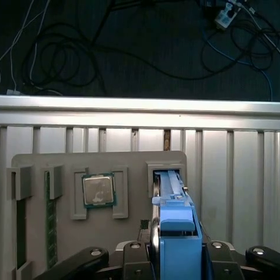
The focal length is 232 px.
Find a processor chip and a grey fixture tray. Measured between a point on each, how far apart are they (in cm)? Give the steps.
Processor chip: at (97, 190), depth ≈ 26.0 cm
Grey fixture tray: at (67, 246), depth ≈ 26.7 cm
Offset in the image plane ≈ 7.6 cm
Depth offset = 26.7 − 26.0 = 0.7 cm
Distance = √(offset in the image plane² + depth offset²) = √(7.6² + 0.7²) = 7.6 cm
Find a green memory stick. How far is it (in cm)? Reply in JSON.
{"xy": [48, 222], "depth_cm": 25.2}
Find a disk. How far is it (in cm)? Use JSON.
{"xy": [178, 234], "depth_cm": 11.5}
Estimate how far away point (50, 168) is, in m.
0.247
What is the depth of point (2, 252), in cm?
27.0
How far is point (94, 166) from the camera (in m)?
0.270
